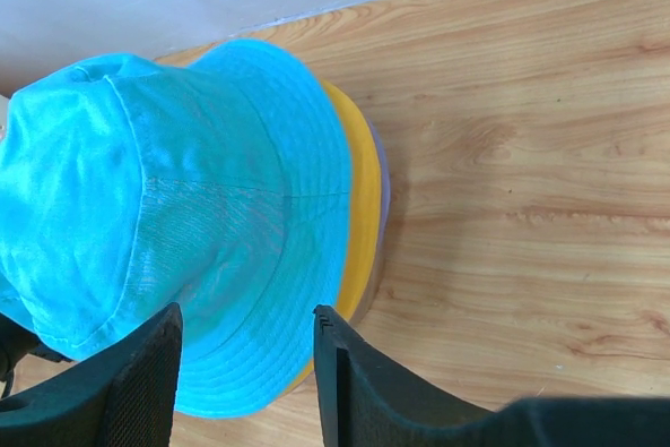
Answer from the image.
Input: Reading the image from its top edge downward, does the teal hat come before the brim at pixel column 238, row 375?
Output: yes
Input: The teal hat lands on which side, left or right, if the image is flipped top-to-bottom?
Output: left
